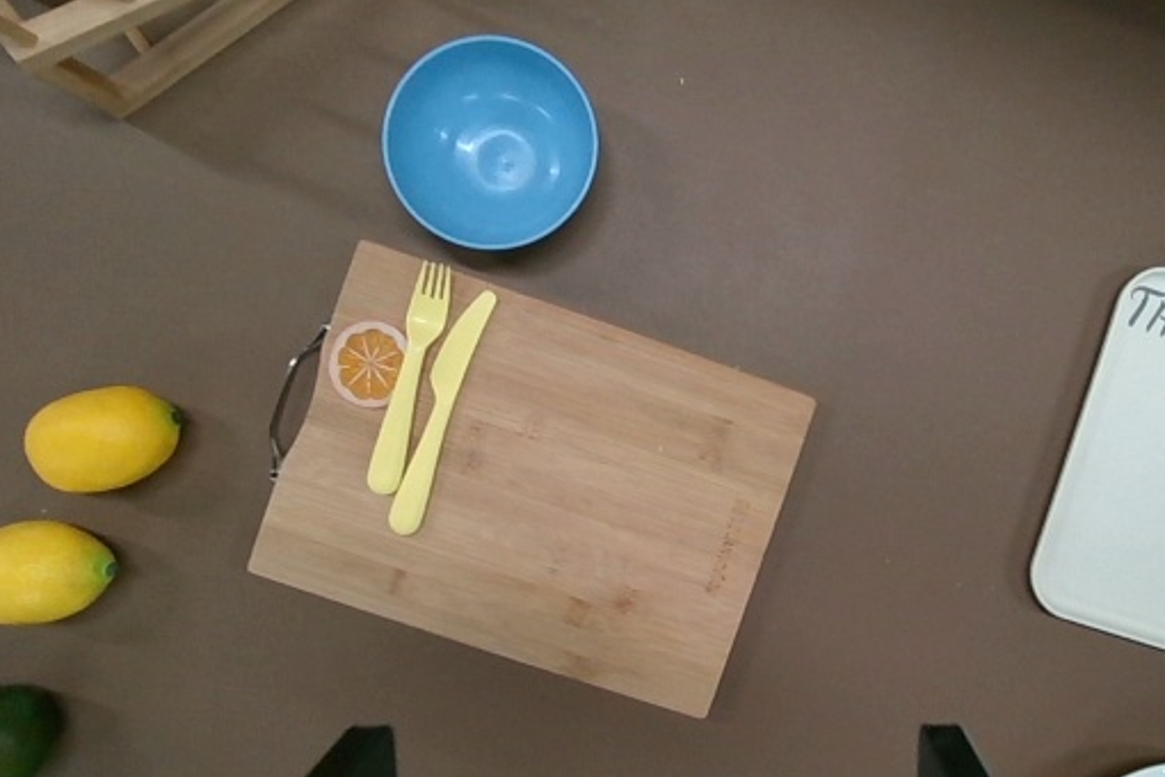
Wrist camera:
(1) Which side should I shove the orange at column 366, row 359 from, left or right, so it slides out of the frame across the more distant side edge?
Solution: left
(2) Sweeping sideways from the photo's centre, which direction gets you to the edge without ever passing the orange at column 366, row 359, left or right?
Solution: right
